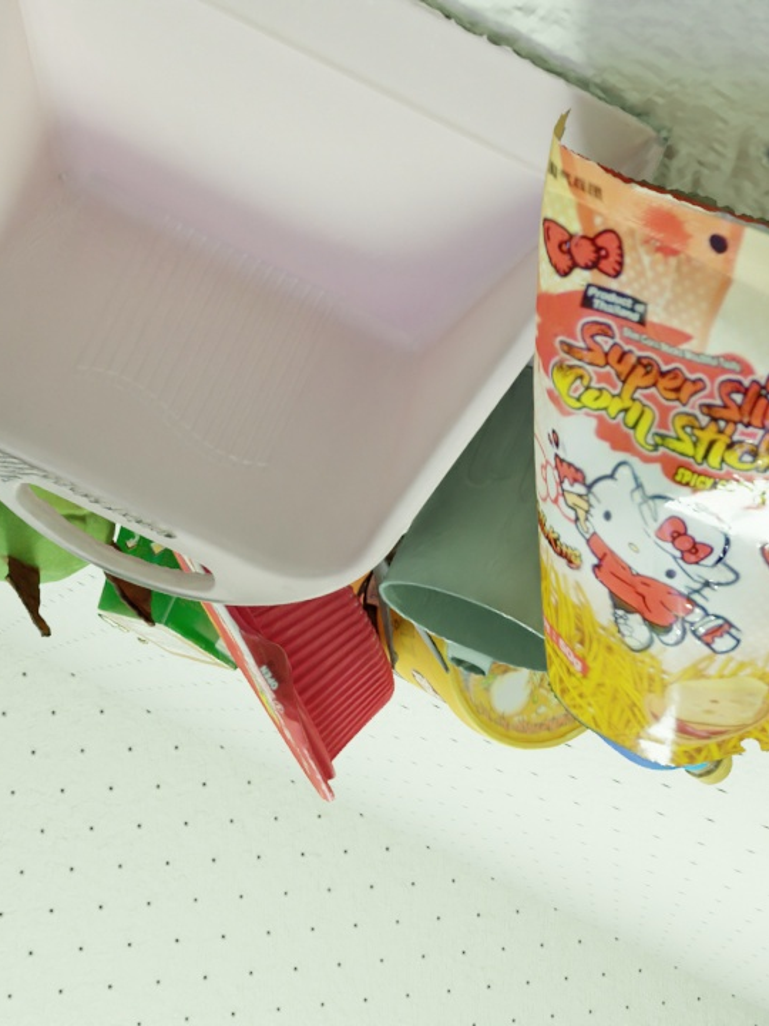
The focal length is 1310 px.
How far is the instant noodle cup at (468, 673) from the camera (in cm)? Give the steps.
Opposite edges: (365, 585), (580, 736)
True size ≈ 14.0 cm
Size in pixels = √((580 − 365)² + (736 − 585)²) = 263 px
Distance = focal length × true size / size in pixels = 1310 × 14.0 / 263 = 69.7 cm
